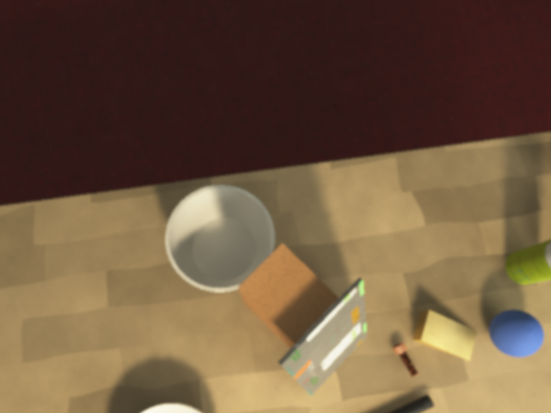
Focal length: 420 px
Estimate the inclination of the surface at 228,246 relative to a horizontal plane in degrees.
around 0 deg
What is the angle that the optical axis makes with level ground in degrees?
around 72 deg
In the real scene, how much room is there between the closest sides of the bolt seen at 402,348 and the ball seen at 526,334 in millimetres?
around 115 millimeters
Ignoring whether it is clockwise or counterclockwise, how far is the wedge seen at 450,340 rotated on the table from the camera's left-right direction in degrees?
around 19 deg
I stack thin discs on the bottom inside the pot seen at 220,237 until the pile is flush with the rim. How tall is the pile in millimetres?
around 77 millimeters
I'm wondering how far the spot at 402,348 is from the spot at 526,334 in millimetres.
around 161 millimeters
